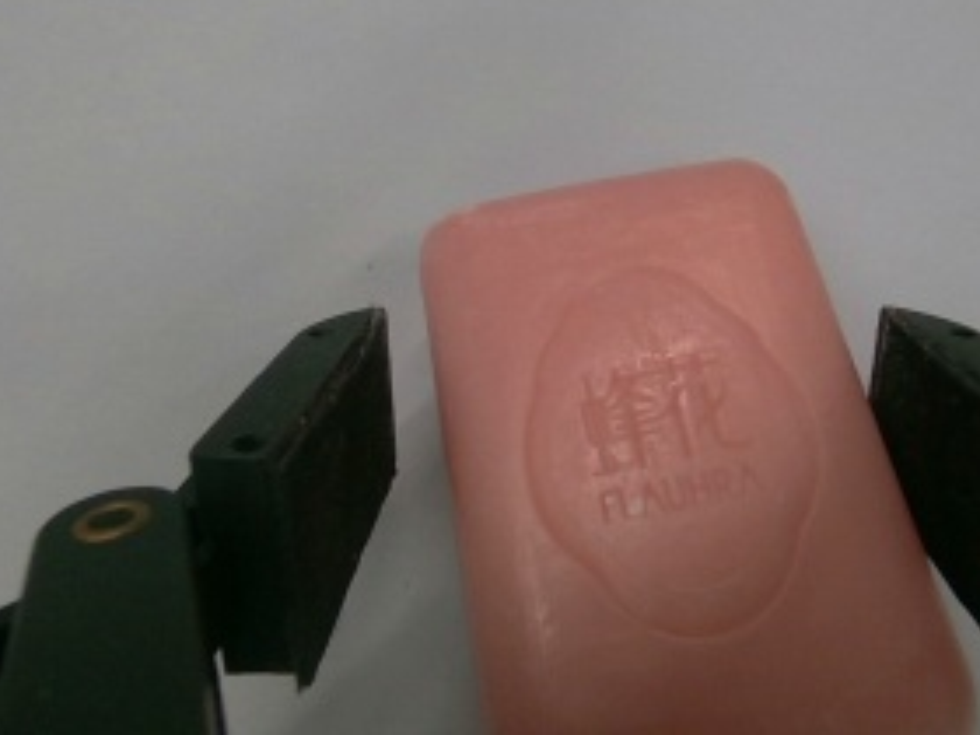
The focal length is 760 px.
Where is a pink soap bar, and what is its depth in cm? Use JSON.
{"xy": [701, 593], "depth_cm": 8.1}
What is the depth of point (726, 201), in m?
0.101
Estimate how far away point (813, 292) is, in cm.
9.6
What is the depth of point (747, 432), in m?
0.088
